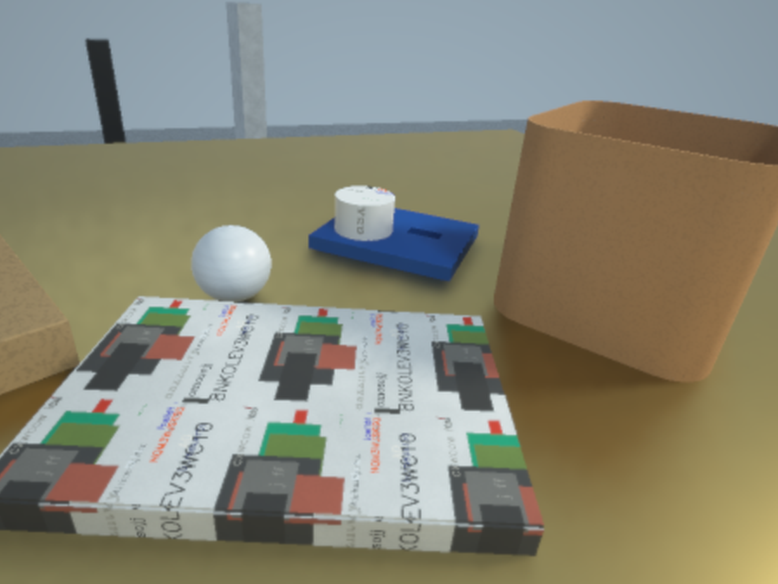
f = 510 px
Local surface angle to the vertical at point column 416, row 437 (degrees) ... 90
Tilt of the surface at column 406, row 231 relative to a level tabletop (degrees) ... 3
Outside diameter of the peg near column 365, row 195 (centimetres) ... 4.2
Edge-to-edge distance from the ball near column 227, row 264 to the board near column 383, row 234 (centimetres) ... 5.9
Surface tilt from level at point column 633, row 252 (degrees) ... 90
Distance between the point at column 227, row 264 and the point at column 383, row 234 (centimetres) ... 12.6
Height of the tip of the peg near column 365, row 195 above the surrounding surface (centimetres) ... 2.6
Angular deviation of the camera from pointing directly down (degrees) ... 61
